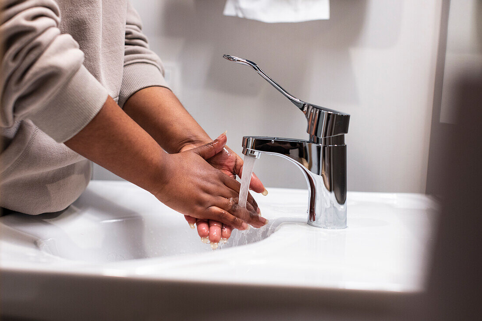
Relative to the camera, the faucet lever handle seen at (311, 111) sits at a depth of 60.6 cm.
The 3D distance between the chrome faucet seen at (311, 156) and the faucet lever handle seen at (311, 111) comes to 5.9 cm.
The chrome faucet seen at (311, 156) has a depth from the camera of 61.7 cm.
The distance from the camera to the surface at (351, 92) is 86.9 cm.
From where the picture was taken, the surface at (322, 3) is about 78.5 cm away.
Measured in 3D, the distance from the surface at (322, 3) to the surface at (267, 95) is 19.6 cm.
